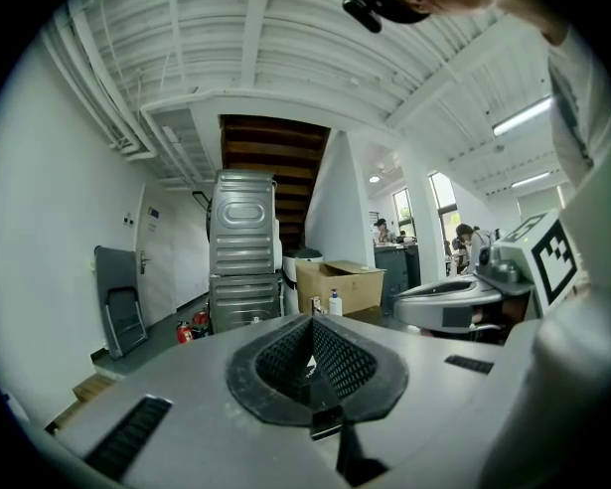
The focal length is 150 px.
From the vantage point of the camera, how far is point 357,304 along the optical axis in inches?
37.42

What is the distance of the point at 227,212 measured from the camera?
101.0cm

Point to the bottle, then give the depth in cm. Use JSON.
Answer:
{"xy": [335, 303], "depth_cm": 82.1}

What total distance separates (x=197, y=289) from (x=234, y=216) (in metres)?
3.285

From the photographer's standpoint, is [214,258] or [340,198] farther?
[340,198]

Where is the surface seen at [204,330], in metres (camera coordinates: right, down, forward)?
(-1.006, 0.854, 1.208)

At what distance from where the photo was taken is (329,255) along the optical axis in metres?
1.944

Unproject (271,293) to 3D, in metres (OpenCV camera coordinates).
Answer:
(-0.247, 0.360, 1.053)

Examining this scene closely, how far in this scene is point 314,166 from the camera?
6.262 ft

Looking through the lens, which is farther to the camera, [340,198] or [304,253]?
[304,253]

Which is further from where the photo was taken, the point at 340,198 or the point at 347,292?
the point at 340,198

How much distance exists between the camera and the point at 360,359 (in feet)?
0.190

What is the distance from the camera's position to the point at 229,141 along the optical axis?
56.85 inches

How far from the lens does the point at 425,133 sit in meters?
1.480

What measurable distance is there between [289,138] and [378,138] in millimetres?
1060

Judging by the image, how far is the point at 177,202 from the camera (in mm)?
2357

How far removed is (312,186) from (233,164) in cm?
109.4

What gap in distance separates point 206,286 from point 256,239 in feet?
12.021
